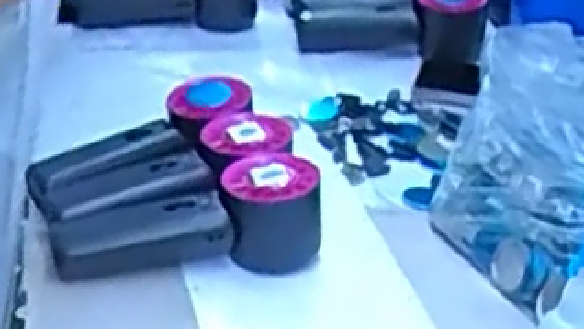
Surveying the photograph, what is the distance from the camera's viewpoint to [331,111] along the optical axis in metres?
0.881

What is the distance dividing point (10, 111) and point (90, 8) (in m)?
0.332

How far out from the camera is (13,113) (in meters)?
0.739

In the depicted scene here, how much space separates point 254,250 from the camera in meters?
0.669

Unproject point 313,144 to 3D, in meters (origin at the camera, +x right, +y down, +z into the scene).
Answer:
(0.015, -0.015, 0.821)

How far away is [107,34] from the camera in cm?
101.4

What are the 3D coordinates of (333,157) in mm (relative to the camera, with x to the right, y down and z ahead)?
(29, -5, 808)

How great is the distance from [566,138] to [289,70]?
32.4cm

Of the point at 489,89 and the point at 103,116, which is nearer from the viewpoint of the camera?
the point at 489,89

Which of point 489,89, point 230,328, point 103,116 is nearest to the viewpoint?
point 230,328

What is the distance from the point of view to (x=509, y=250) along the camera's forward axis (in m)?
0.658

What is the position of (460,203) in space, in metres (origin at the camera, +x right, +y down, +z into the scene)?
(0.108, 0.025, 0.727)

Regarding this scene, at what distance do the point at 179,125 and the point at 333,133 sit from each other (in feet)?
0.478

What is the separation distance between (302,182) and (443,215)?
12.3 cm

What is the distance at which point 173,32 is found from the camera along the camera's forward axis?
40.16 inches

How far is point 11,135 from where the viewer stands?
738mm

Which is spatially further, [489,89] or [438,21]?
[438,21]

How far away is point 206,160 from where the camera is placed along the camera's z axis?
702 millimetres

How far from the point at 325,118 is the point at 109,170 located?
8.42 inches

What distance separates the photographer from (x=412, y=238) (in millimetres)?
715

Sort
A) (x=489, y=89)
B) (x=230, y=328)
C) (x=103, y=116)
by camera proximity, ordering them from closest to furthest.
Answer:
1. (x=230, y=328)
2. (x=489, y=89)
3. (x=103, y=116)

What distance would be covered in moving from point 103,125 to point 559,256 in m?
0.369
